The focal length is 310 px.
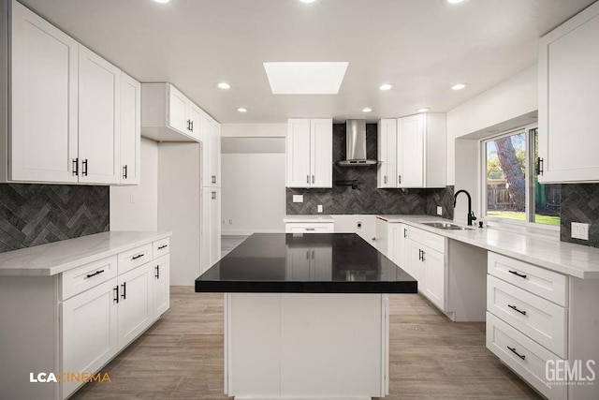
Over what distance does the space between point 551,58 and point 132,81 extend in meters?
3.45

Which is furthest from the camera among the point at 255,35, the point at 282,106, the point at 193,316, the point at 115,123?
the point at 282,106

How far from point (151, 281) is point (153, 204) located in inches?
62.5

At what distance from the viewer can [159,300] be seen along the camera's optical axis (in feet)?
9.69

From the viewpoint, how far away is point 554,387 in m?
1.68

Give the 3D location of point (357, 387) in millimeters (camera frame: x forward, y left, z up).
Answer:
(1553, -290, -942)

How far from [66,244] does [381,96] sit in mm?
3311

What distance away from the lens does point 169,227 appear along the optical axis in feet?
13.8

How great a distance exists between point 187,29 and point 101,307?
6.45 feet

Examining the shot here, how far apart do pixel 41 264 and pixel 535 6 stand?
3.17 m

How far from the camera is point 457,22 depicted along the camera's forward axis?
6.49 feet

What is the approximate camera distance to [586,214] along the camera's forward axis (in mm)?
2203

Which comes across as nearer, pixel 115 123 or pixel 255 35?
pixel 255 35

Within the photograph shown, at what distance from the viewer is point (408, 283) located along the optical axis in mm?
1221

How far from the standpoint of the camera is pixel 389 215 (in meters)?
4.80

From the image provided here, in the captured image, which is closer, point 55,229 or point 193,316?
point 55,229

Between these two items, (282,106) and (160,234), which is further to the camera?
(282,106)

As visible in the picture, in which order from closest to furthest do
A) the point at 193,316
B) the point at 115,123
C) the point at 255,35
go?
1. the point at 255,35
2. the point at 115,123
3. the point at 193,316

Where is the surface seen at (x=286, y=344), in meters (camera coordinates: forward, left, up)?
(1.56, 0.06, -0.73)

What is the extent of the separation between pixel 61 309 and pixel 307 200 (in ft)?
12.3

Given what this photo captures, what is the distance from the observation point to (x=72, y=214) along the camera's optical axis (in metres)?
2.63

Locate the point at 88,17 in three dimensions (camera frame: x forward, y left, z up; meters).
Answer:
(1.95, 1.34, 1.16)

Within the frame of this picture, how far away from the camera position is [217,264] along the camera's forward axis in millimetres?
1521
